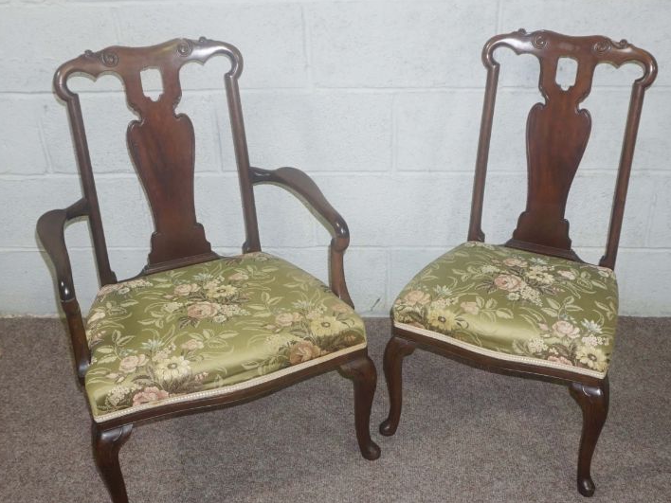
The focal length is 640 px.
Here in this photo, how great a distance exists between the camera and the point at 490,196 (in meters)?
2.10

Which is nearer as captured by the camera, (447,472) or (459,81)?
(447,472)

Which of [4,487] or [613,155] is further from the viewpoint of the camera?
[613,155]

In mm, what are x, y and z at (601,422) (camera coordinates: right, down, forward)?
(622, 399, 1449)

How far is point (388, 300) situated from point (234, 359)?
3.30ft

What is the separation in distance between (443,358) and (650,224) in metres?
0.84

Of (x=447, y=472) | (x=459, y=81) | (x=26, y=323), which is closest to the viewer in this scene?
(x=447, y=472)

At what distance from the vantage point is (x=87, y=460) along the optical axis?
1743 millimetres

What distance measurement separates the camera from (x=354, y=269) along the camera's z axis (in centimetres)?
227

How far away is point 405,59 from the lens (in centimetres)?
192

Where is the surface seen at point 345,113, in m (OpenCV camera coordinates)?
(0.03, -0.43, 2.00)

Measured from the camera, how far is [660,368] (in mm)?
1982

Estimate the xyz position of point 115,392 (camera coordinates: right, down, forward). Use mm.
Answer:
(-452, 291, 1330)

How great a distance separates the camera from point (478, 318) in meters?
1.49

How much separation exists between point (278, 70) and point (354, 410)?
1.03 m

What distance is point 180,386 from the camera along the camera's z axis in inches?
53.6

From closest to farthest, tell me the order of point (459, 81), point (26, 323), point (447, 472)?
point (447, 472), point (459, 81), point (26, 323)

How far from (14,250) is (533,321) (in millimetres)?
1798

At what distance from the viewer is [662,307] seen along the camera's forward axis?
2.25 metres

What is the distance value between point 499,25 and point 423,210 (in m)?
0.62

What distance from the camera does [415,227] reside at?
217 centimetres

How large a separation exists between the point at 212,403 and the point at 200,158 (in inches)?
37.2
